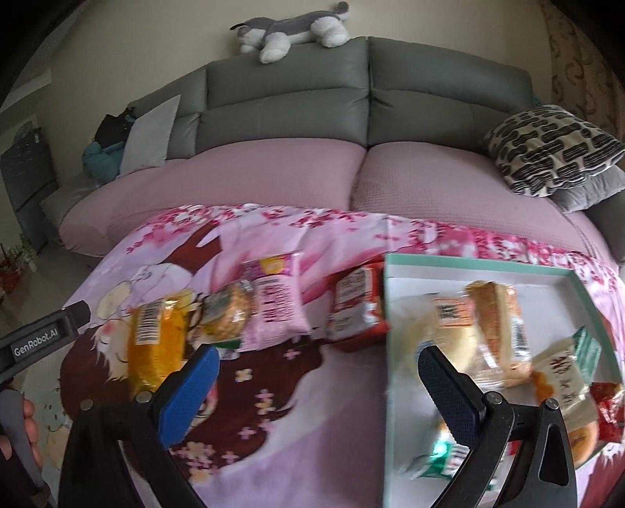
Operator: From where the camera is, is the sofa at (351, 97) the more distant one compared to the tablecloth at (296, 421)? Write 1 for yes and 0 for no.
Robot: 1
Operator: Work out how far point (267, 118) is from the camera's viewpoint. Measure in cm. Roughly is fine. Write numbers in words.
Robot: Seventy-nine centimetres
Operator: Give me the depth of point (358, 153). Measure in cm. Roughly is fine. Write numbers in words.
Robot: Seventy-three centimetres
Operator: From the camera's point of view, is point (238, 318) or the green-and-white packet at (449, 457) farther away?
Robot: Point (238, 318)
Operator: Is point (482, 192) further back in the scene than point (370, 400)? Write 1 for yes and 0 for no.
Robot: 1
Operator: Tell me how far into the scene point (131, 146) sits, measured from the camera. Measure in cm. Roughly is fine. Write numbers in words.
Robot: Eighty-six centimetres
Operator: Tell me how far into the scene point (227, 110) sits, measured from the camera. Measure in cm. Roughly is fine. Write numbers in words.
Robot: Eighty-four centimetres
